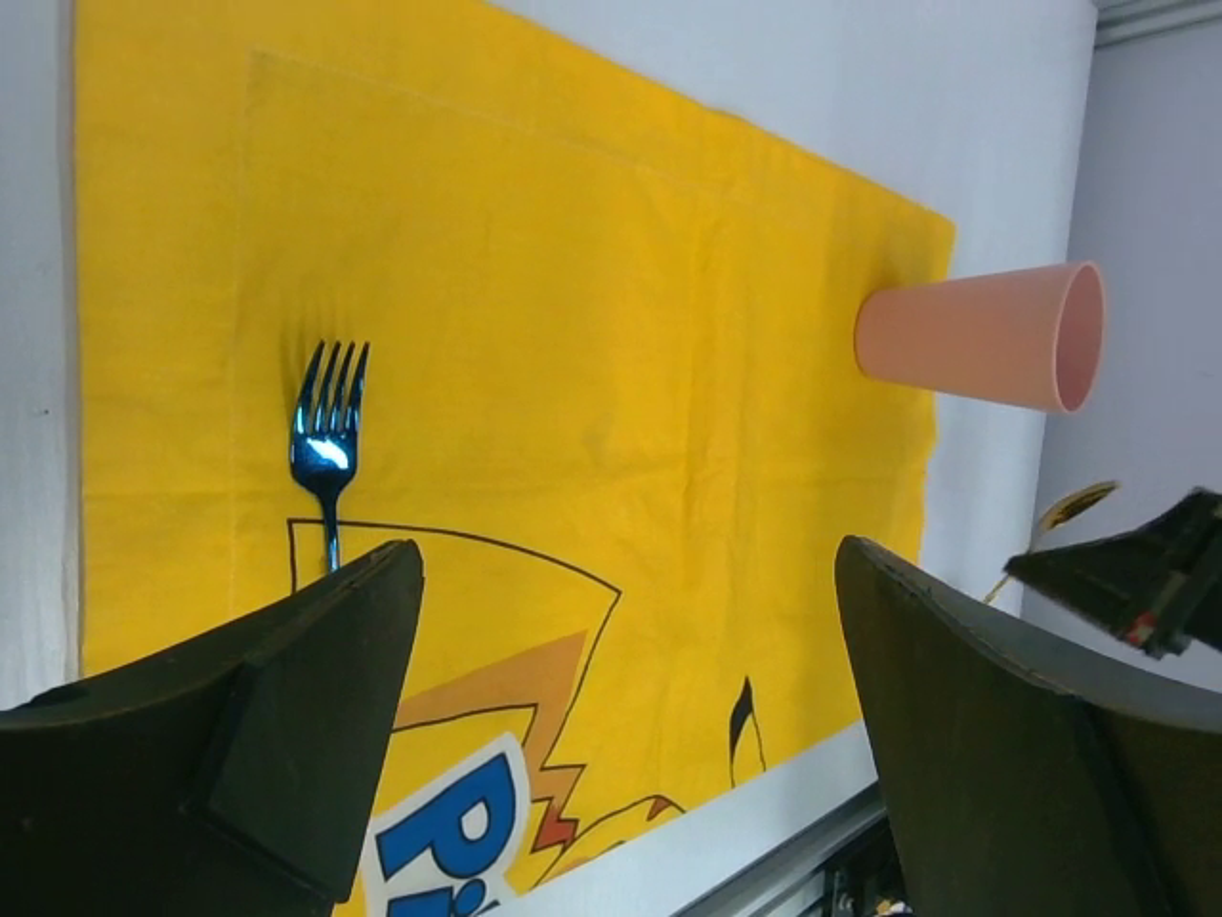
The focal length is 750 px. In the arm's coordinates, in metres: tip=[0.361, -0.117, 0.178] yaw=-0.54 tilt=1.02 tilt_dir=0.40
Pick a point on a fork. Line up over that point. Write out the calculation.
Fork: at (325, 428)
Where the gripper would land: (324, 478)
Offset right in the image ≈ 0.001 m
Offset up in the image ≈ 0.018 m
Image right, in the arm's axes = (cos(yaw), sin(yaw)) = (cos(-0.54), sin(-0.54)) = (0.858, -0.514)
Image up, in the arm's axes = (-sin(yaw), cos(yaw)) = (0.514, 0.858)
Move = offset right · image right + offset up · image up = 0.001 · (0.858, -0.514) + 0.018 · (0.514, 0.858) = (0.010, 0.015) m
Target = tip + move = (0.361, -0.117) + (0.010, 0.015) = (0.371, -0.102) m
Distance to move = √(0.010² + 0.015²) = 0.018 m
Lined up to begin with (within 0.02 m)? 0.018 < 0.02, so yes
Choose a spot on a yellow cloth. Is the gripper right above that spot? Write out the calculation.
Yellow cloth: at (625, 438)
Where the gripper would land: (324, 478)
Offset right in the image ≈ 0.147 m
Offset up in the image ≈ 0.005 m
Image right, in the arm's axes = (cos(yaw), sin(yaw)) = (cos(-0.54), sin(-0.54)) = (0.858, -0.514)
Image up, in the arm's axes = (-sin(yaw), cos(yaw)) = (0.514, 0.858)
Move = offset right · image right + offset up · image up = 0.147 · (0.858, -0.514) + 0.005 · (0.514, 0.858) = (0.129, -0.071) m
Target = tip + move = (0.361, -0.117) + (0.129, -0.071) = (0.490, -0.188) m
Distance to move = √(0.129² + (-0.071)²) = 0.147 m
Lined up (within 0.02 m)? 0.147 ≥ 0.02, so no
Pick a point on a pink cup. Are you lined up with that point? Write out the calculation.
Pink cup: at (1012, 339)
Where the gripper would land: (324, 478)
Offset right in the image ≈ 0.345 m
Offset up in the image ≈ 0.055 m
Image right, in the arm's axes = (cos(yaw), sin(yaw)) = (cos(-0.54), sin(-0.54)) = (0.858, -0.514)
Image up, in the arm's axes = (-sin(yaw), cos(yaw)) = (0.514, 0.858)
Move = offset right · image right + offset up · image up = 0.345 · (0.858, -0.514) + 0.055 · (0.514, 0.858) = (0.324, -0.130) m
Target = tip + move = (0.361, -0.117) + (0.324, -0.130) = (0.685, -0.247) m
Distance to move = √(0.324² + (-0.130)²) = 0.349 m
Lined up (within 0.02 m)? 0.349 ≥ 0.02, so no
